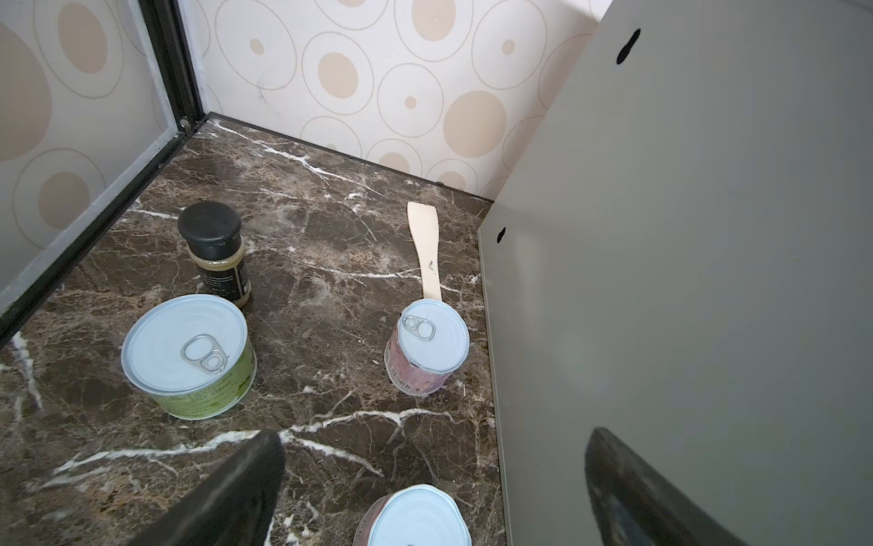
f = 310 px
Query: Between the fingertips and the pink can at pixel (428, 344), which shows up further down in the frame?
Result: the fingertips
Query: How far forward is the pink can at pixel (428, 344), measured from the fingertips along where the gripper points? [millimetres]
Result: 173
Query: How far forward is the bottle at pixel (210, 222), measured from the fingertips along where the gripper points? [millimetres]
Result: 169
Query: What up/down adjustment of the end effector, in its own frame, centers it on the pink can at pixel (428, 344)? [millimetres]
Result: 101 down
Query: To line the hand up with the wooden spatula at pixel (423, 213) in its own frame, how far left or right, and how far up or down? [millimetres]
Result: 9 left, then 50 down
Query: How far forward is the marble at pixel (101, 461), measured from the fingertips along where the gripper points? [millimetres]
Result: 82
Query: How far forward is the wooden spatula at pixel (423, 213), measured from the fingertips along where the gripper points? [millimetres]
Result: 414
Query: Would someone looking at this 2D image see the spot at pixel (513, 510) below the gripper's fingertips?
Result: yes
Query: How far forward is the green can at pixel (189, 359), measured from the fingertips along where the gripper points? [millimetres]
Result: 113
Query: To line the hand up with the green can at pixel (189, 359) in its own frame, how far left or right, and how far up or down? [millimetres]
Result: 174 left, then 64 down
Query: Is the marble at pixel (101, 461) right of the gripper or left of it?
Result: left
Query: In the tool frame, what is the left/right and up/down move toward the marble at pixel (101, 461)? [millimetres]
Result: 237 left, then 125 down
